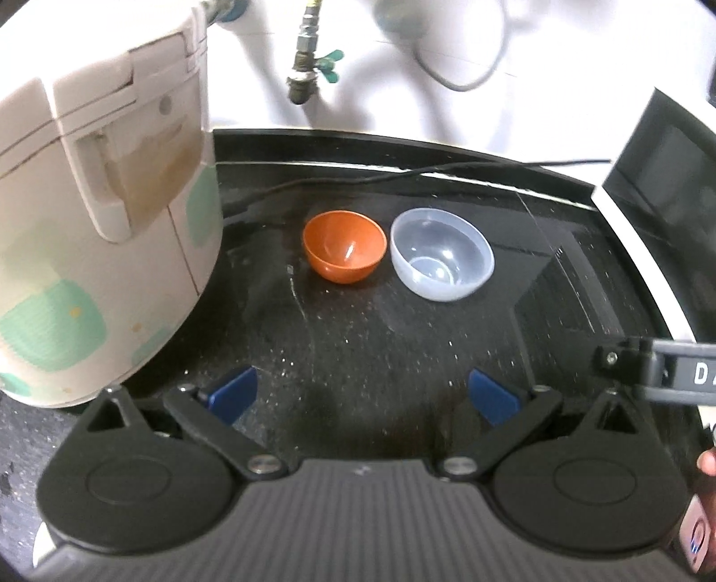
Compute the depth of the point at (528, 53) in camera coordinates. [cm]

28.9 cm

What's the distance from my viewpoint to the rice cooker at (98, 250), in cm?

11.0 cm

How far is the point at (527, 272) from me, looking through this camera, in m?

0.325 m

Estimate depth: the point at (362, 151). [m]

0.381 m

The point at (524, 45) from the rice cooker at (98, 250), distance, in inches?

17.4 in

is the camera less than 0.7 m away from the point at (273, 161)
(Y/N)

Y

